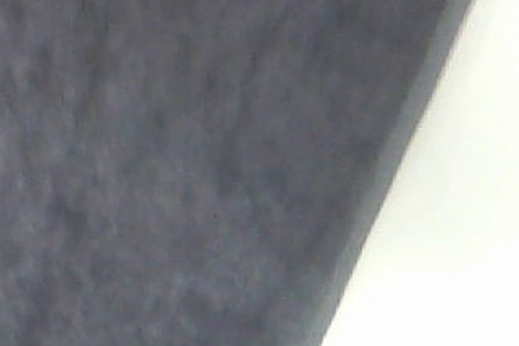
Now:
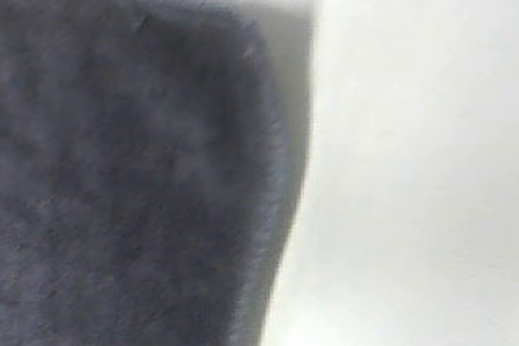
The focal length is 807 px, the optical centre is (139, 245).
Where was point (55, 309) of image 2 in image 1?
out of view
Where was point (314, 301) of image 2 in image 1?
out of view
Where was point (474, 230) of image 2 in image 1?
out of view
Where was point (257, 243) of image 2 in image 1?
out of view
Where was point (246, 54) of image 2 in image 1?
out of view
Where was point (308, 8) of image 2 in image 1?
out of view
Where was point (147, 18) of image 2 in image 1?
out of view
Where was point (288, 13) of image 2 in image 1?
out of view
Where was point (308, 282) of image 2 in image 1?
out of view
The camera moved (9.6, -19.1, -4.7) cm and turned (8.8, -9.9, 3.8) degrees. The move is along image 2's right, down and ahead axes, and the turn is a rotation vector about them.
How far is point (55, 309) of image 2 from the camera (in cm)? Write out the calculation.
Match in image 1: out of view, so can't triangulate
Depth by eye ≈ 24.8 cm
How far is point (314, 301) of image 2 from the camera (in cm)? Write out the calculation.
Match in image 1: out of view, so can't triangulate
Depth by eye ≈ 21.3 cm
